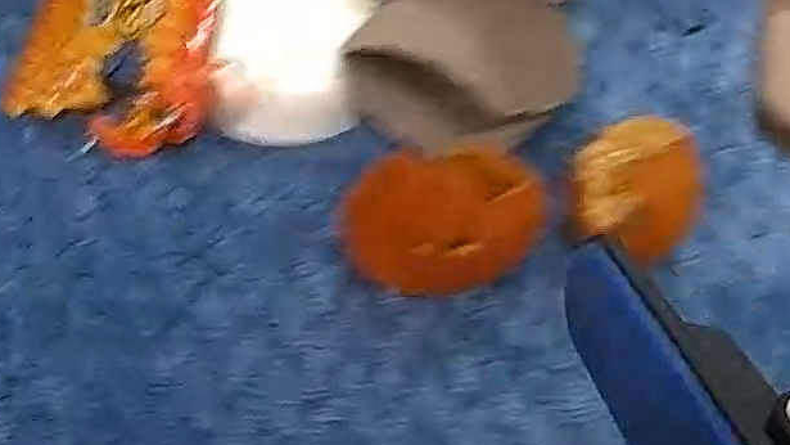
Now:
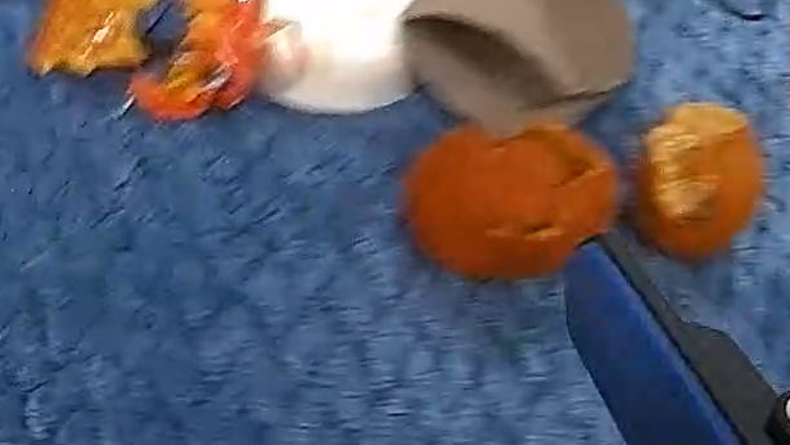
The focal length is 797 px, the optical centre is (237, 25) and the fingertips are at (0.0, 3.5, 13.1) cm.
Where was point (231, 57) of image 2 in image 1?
[182, 97]
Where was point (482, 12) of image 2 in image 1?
[415, 43]
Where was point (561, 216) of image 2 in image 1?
[483, 233]
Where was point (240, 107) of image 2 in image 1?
[193, 142]
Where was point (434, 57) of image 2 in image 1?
[376, 88]
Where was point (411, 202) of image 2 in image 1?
[347, 225]
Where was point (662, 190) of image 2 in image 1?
[590, 205]
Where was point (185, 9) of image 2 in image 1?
[142, 54]
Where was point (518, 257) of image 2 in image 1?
[443, 273]
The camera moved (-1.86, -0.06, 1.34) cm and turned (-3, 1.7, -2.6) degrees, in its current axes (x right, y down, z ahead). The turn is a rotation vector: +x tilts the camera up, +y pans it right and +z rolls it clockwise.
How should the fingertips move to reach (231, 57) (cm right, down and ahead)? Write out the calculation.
Same point in image 1: (182, 97)
Lens distortion: small
Corrected for the turn = (182, 97) rotated by (3, -1.7, 2.6) degrees = (156, 52)
Disparity in x = 156 - 231 = -75 px
Pixels from centre = 156 - 237 = -81 px
Depth = (focal length · move right - pixels from centre · move ahead) / disparity = (797 · (-1.86) - (-81) · 1.34) / (-75) = (-1482.42 - (-108.54)) / (-75) = -1373.88 / (-75) = 18.3 cm
Right of the camera = (x - centre x) · depth / focal length = (231 - 237) · 18.3 / 797 = -0.1 cm
Down from the camera = (y - centre y) · depth / focal length = (57 - 25) · 18.3 / 797 = 0.7 cm
From the fingertips = (right, down, depth) - fingertips = (-0.1, 0.7, 18.3) - (0.0, 3.5, 13.1) = (-0.1, -2.8, 5.2) cm
Is that point where the fingertips would close? no
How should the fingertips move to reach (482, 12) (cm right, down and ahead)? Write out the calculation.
Same point in image 1: (415, 43)
Lens distortion: small
Corrected for the turn = (415, 43) rotated by (3, -1.7, 2.6) degrees = (390, 9)
Disparity in x = 390 - 482 = -92 px
Pixels from centre = 390 - 237 = 153 px
Depth = (focal length · move right - pixels from centre · move ahead) / disparity = (797 · (-1.86) - 153 · 1.34) / (-92) = (-1482.42 - 205.02) / (-92) = -1687.44 / (-92) = 18.3 cm
Right of the camera ≈ 5.8 cm
Down from the camera ≈ -0.3 cm
From the fingertips = (right, down, depth) - fingertips = (5.8, -0.3, 18.3) - (0.0, 3.5, 13.1) = (5.8, -3.8, 5.2) cm
Is that point where the fingertips would close? no
